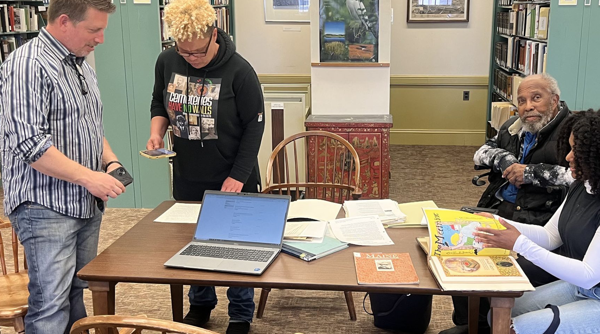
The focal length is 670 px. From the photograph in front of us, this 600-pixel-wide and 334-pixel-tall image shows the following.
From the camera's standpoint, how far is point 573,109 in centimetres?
502

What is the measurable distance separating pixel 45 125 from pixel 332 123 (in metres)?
3.01

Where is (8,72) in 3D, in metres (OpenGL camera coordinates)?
(-0.92, 0.30, -2.18)

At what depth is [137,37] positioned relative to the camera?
5036 mm

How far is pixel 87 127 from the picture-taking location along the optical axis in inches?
93.7

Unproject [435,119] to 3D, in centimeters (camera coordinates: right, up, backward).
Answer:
(161, 57, -785)

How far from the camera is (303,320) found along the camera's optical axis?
3.35 m

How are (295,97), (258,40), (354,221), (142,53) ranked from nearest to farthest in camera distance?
(354,221), (142,53), (295,97), (258,40)

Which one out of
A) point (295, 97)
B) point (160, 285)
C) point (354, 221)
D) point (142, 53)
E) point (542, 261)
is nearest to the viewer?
point (542, 261)

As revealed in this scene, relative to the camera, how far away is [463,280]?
6.42ft

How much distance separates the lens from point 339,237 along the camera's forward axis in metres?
2.38

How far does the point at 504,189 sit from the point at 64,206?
194 centimetres

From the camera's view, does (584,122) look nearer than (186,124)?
Yes

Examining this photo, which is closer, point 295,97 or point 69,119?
point 69,119

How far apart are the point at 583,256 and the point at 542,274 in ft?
1.61

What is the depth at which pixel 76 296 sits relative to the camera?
2584 mm

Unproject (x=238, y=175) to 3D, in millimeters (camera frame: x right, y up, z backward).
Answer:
(-265, -37, -2925)

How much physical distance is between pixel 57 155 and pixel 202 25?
842 millimetres

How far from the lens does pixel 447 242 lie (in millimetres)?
2127

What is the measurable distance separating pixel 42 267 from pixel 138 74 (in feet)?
9.80

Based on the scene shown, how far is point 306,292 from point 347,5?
2360 millimetres

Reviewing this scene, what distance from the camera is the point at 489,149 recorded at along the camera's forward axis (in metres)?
3.22

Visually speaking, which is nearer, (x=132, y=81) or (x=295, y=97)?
(x=132, y=81)
